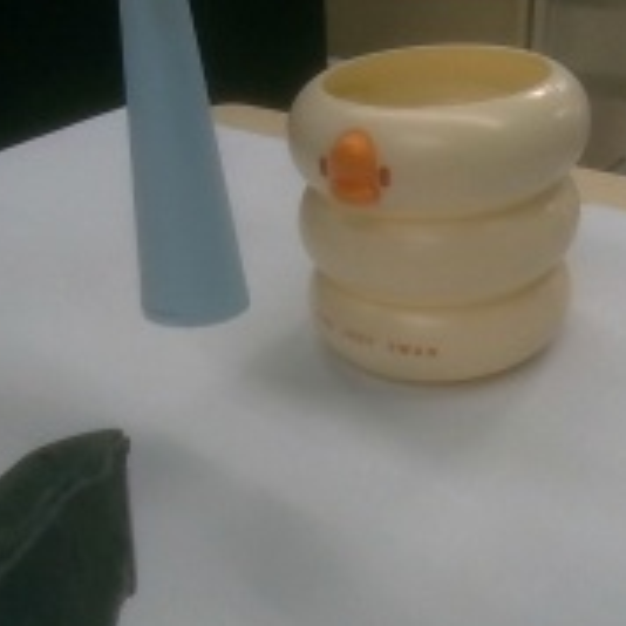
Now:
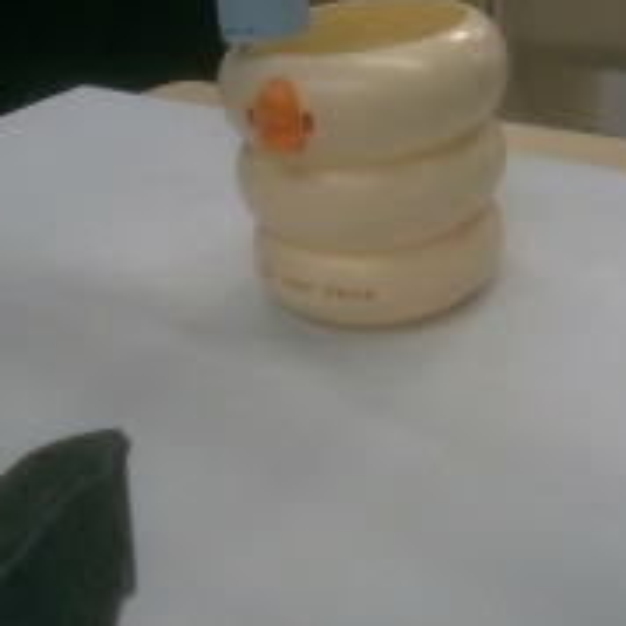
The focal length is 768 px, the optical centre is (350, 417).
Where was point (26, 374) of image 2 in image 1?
[73, 414]
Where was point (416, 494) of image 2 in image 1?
[482, 570]
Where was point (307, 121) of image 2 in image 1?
[384, 175]
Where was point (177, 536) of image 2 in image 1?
[231, 603]
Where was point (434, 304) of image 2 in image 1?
[496, 362]
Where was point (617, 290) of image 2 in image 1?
out of view
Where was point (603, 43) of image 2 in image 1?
out of view
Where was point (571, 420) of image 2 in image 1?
out of view
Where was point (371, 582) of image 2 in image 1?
out of view
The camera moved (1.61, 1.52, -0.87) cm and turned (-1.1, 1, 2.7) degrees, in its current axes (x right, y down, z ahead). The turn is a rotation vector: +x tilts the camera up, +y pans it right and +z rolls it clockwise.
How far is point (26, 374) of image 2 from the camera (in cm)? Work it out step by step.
In image 1: (73, 414)
Lens distortion: small
Without the rotation = (73, 414) rotated by (1.1, -1, -2.7) degrees = (58, 413)
Shift in y = 413 - 374 = 39 px
Pixels from centre = 413 - 417 = -4 px
Depth = (focal length * move down - pixels from centre * move ahead) / shift = (768 * 1.52 - (-4) * (-0.87)) / 39 = (1167.36 - 3.48) / 39 = 1163.88 / 39 = 29.8 cm
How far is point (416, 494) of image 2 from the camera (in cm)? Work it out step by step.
In image 1: (482, 570)
Lens distortion: small
Without the rotation = (482, 570) rotated by (1.1, -1, -2.7) degrees = (474, 548)
Shift in x = 474 - 416 = 58 px
Pixels from centre = 474 - 350 = 124 px
Depth = (focal length * move right - pixels from centre * move ahead) / shift = (768 * 1.61 - 124 * (-0.87)) / 58 = (1236.48 - (-107.88)) / 58 = 1344.36 / 58 = 23.2 cm
